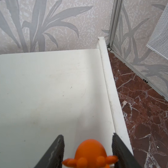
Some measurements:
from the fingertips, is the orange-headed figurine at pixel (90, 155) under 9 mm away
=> No.
